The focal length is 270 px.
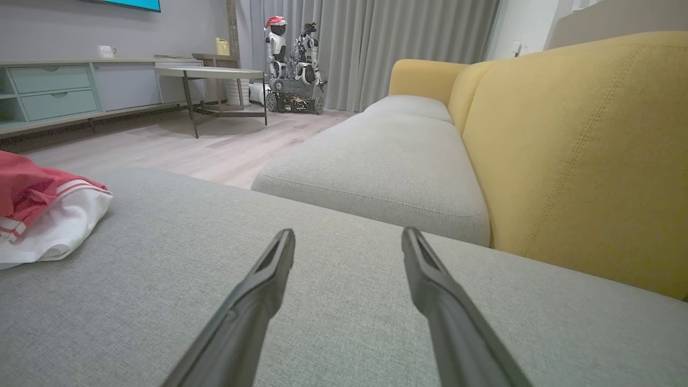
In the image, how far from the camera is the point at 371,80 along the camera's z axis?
3.392m

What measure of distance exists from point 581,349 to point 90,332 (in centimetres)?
40.4

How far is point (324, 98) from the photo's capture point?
339.7cm

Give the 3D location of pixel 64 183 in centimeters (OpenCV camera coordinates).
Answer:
(-33.3, -3.9, 30.2)

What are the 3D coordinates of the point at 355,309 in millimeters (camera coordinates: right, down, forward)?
(9, 83, 234)

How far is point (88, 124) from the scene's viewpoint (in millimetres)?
2043

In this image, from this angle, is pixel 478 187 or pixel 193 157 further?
pixel 193 157

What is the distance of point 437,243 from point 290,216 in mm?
209

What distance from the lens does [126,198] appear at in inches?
15.35

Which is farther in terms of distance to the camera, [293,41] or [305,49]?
[293,41]

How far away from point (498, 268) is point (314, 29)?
361.5 cm

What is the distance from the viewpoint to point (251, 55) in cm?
366.7

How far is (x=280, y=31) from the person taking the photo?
322.1cm

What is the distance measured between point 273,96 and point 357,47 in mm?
1223

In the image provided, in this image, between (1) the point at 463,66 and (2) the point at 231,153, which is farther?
(1) the point at 463,66

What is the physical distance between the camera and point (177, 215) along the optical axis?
1.152 feet

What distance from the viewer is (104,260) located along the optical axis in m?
0.265
